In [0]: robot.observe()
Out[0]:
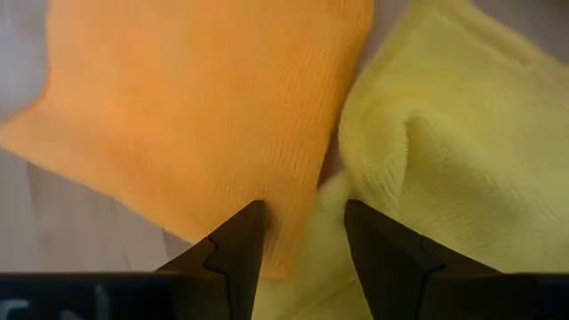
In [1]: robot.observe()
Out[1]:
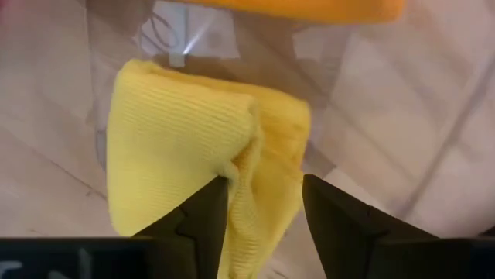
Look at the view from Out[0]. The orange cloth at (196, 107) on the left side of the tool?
Yes
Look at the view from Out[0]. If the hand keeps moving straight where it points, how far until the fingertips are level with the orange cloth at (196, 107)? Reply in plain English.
It's 0.036 m.
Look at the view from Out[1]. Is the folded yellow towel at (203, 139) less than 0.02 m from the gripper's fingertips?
No
